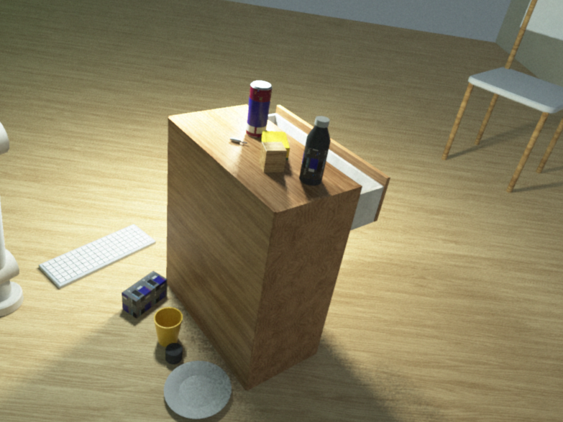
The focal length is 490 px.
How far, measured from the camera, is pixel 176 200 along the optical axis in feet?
4.455

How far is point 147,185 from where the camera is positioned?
2047 mm

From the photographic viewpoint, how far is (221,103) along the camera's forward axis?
2.873m

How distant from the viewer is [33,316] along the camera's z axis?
4.605 ft

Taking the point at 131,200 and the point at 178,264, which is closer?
the point at 178,264

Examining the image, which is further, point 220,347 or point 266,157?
point 220,347

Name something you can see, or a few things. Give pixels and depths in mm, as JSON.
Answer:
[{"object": "cup", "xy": [167, 320], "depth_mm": 1403}, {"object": "box", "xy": [144, 294], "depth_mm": 1439}, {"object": "bottle", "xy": [316, 152], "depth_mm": 1038}, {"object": "cylinder", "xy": [173, 353], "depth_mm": 1324}]

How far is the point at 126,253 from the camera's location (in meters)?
1.660

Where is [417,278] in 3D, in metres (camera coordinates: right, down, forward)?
(0.499, 0.248, 1.792)

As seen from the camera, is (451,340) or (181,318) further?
(451,340)

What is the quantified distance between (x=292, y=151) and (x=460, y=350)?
85.6 cm

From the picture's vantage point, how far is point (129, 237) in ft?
5.661

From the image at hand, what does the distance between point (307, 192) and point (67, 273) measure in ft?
2.990

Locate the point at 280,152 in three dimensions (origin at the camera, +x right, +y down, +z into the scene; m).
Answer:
(-0.003, -0.131, 1.080)

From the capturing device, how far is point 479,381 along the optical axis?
144.0 cm

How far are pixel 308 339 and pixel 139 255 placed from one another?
681 millimetres

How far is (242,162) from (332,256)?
1.043ft

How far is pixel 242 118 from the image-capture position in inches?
52.15
